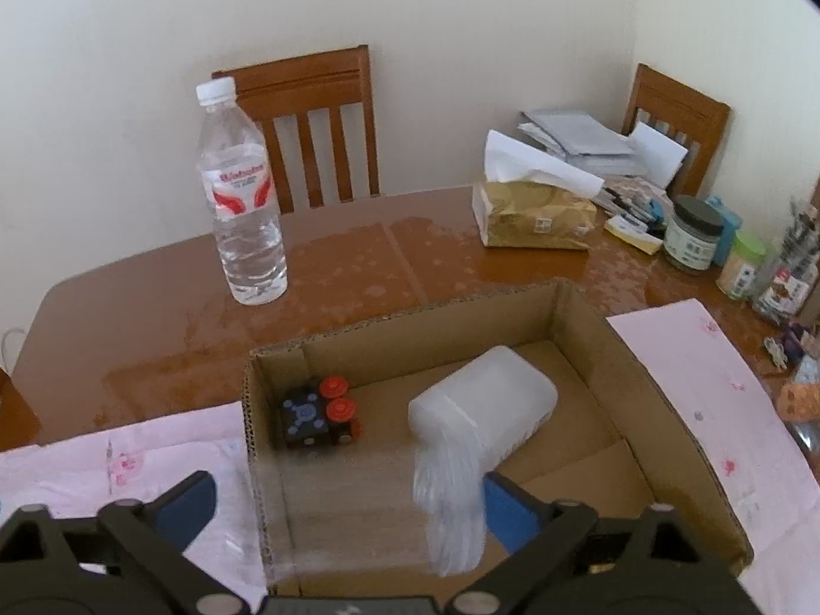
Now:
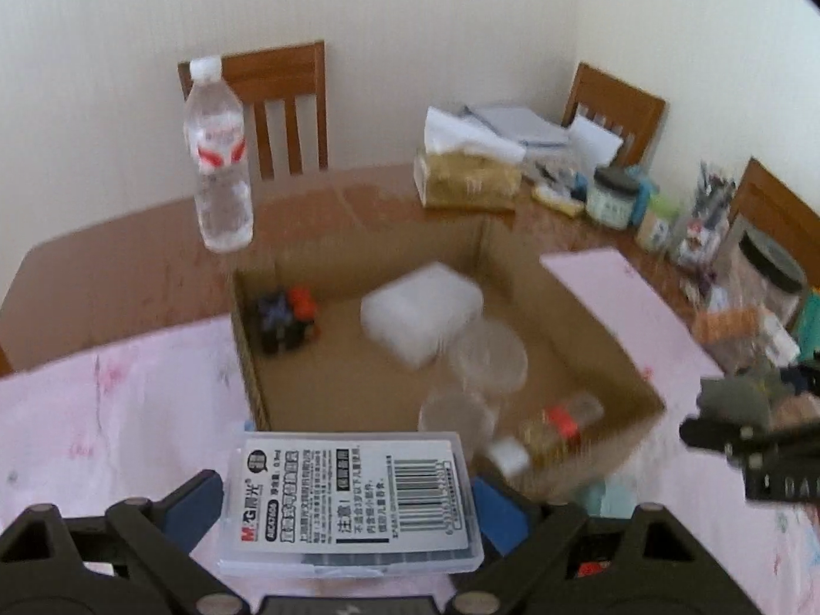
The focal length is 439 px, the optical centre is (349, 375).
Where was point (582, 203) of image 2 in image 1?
[660, 239]
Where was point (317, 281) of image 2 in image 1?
[357, 365]
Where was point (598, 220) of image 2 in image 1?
[678, 262]
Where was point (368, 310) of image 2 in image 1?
[418, 414]
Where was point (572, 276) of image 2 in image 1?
[653, 339]
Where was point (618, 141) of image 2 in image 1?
[683, 150]
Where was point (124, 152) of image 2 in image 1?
[161, 167]
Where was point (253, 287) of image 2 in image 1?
[279, 376]
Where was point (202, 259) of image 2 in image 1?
[229, 315]
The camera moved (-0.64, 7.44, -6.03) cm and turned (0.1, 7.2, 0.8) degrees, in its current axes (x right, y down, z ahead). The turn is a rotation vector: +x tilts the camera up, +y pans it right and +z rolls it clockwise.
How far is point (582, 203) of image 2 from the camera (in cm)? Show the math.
Match in image 1: (660, 239)
Lens distortion: too large to triangulate
Depth ≈ 54.4 cm
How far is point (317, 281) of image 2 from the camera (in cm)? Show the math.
Match in image 1: (357, 365)
Lens distortion: small
Corrected for the turn = (357, 365) rotated by (-0.1, -7.2, -0.8) degrees = (302, 366)
Shift in y = 366 - 281 = 85 px
Pixels from centre = 366 - 375 = -9 px
Depth = (focal length × move down - pixels from centre × move ahead) / shift = (439 × 7.44 - (-9) × (-6.03)) / 85 = (3266.16 - 54.27) / 85 = 3211.89 / 85 = 37.8 cm
